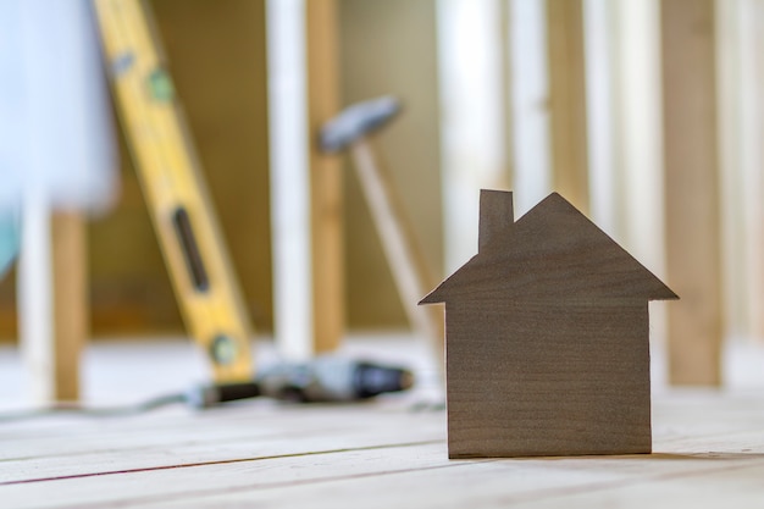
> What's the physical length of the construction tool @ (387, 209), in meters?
0.3
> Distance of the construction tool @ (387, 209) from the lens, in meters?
1.5
